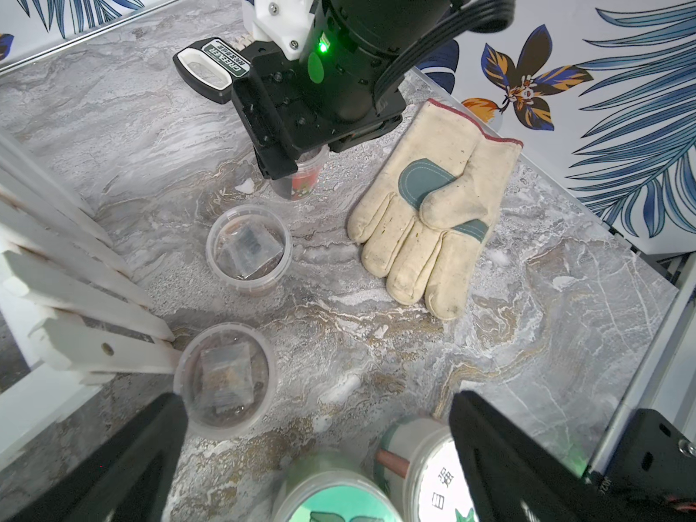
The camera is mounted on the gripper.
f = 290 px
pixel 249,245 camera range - 0.23 m
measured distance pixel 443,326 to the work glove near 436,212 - 0.11 m
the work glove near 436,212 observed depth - 0.32 m
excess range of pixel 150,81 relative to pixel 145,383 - 0.10 m
